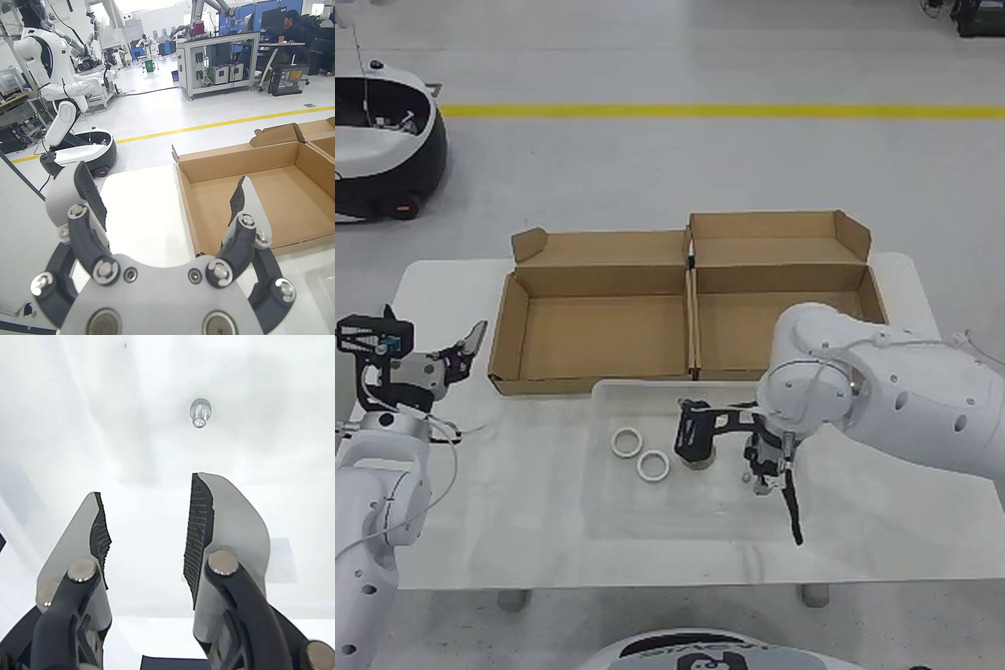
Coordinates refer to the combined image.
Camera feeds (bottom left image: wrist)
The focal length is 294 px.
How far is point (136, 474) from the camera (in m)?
0.218
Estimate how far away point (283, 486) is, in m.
0.207
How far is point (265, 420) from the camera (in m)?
0.177
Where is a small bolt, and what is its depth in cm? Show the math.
Location: (199, 413)
Opposite edges: (200, 398), (200, 428)
Apparent span = 428 − 398 = 30 px
True span ≈ 1.7 cm
Depth = focal length × true span ÷ apparent span = 294 × 1.7 ÷ 30 = 16.7 cm
